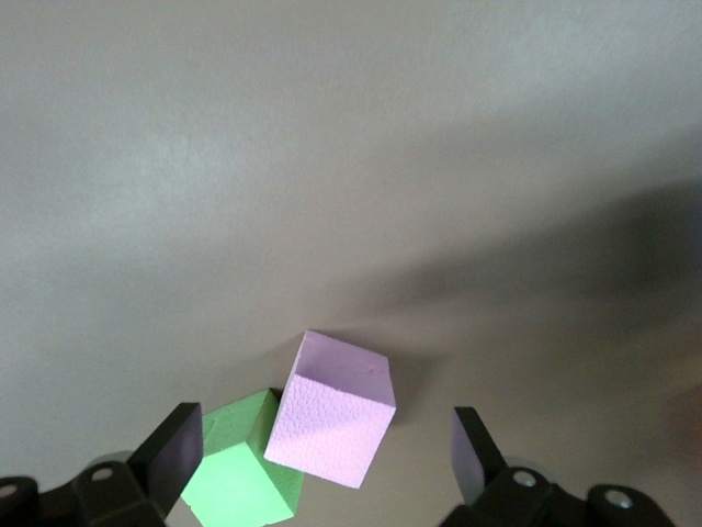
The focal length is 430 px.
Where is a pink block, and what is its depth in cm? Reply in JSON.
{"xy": [331, 412], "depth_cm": 23.5}
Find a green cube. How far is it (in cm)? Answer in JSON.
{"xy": [244, 468], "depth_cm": 25.2}
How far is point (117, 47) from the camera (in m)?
0.249
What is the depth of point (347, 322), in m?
0.291
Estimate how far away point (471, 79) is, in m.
0.249
